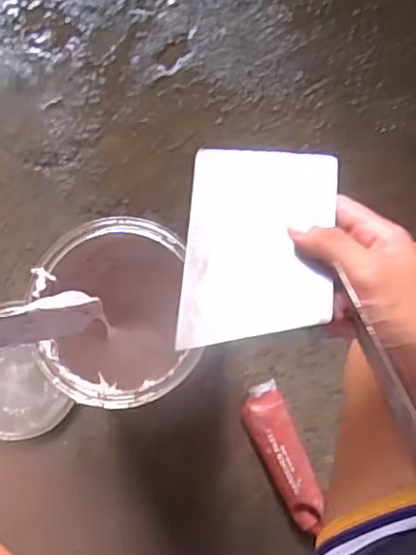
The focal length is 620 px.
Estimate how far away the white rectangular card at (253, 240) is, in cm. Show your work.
Edges: (253, 150), (253, 337)
Actual size ~ 12.1 cm
Apparent size = 337 - 150 = 187 px
Distance from the camera = focal length * actual size / apparent size = 620 * 12.1 / 187 = 40.1 cm
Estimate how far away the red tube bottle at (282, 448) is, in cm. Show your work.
Edges: (252, 386), (315, 537)
Actual size ~ 18.3 cm
Apparent size = sqrt((315 - 252)**2 + (537 - 386)**2) = 164 px
Distance from the camera = focal length * actual size / apparent size = 620 * 18.3 / 164 = 69.2 cm
